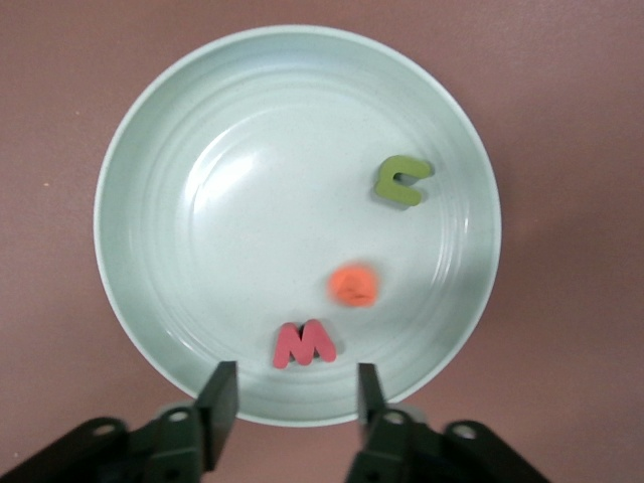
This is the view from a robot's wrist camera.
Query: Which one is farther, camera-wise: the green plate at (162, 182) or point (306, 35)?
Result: the green plate at (162, 182)
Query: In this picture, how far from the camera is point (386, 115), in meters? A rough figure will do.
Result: 0.19m
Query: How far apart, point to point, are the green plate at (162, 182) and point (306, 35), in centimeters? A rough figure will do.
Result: 10cm
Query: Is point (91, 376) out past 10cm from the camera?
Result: yes
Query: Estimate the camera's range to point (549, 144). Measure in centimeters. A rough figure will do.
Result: 20cm
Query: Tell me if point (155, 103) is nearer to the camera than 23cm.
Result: yes
